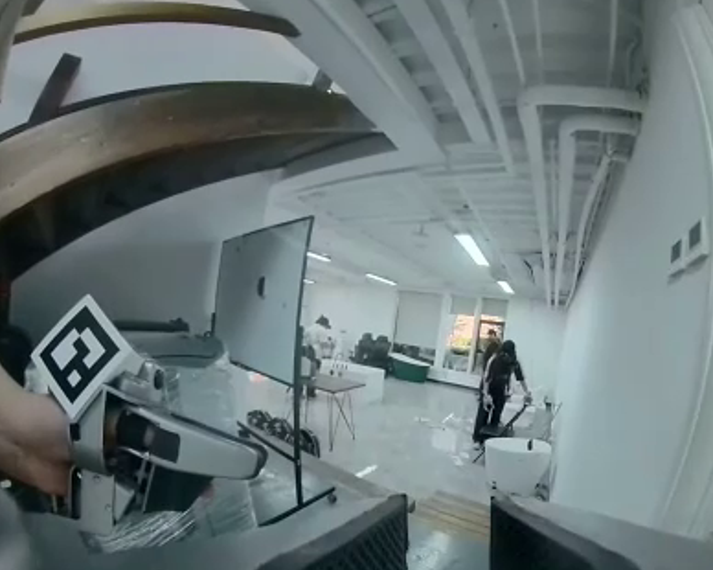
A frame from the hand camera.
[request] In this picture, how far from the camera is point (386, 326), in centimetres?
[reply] Maybe 477.3 centimetres.
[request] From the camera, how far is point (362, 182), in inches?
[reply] Looks like 93.8 inches.
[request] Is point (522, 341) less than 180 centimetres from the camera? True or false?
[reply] False.
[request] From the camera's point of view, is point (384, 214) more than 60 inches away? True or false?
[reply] True.
